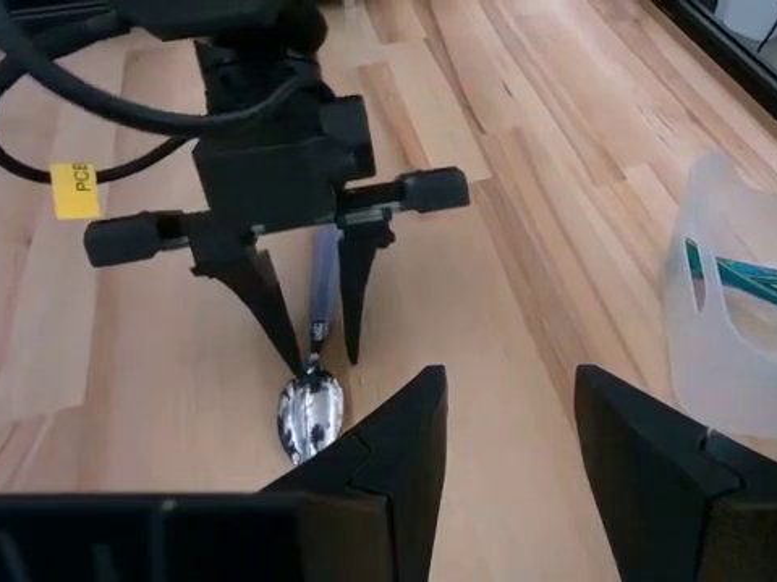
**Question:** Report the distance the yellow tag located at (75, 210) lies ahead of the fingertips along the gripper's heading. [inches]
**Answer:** 6 inches.

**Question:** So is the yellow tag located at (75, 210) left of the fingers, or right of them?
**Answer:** Left.

